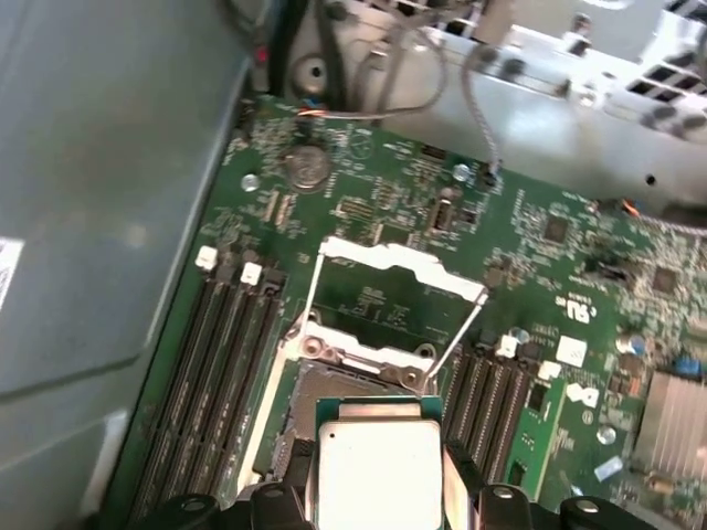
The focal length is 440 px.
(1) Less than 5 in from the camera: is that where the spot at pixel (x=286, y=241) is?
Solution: Nope.
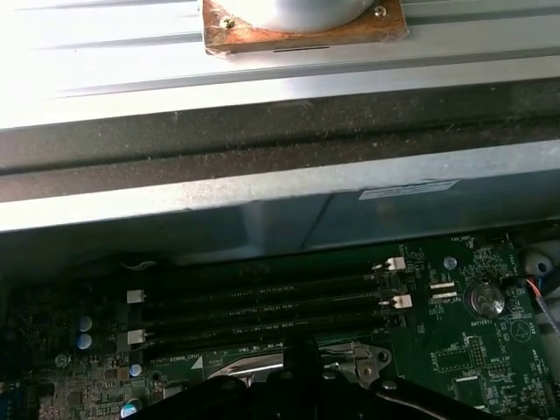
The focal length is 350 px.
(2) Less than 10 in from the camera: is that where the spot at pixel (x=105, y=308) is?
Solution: Yep.
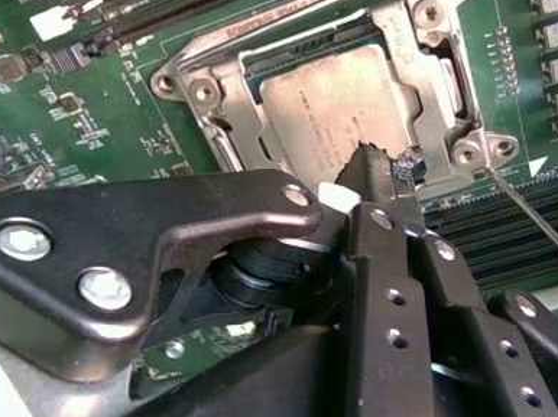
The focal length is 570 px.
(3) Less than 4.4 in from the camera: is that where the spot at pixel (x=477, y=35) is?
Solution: Nope.
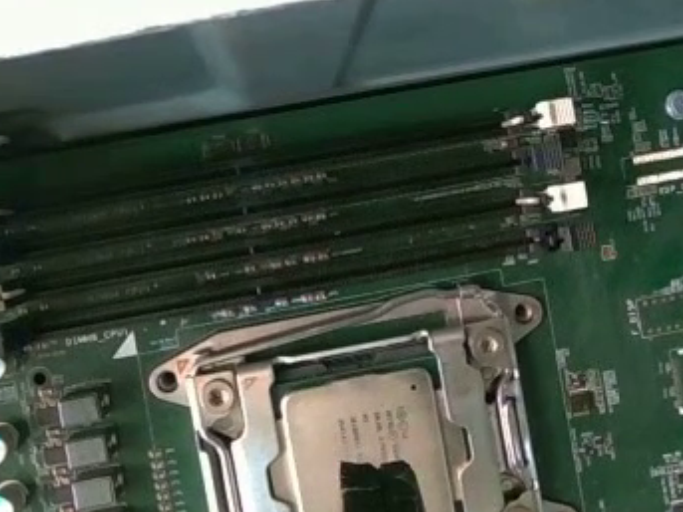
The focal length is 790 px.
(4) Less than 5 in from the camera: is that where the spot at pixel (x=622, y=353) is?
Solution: Nope.
